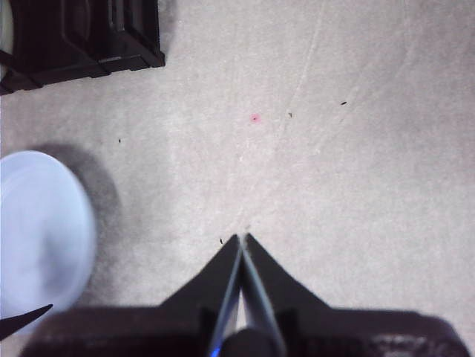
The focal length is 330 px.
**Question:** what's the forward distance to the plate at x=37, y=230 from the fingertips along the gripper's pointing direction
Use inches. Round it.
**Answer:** 9 in

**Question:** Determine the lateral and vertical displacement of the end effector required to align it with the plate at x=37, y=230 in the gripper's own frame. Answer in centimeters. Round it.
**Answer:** 24 cm to the left, 13 cm down

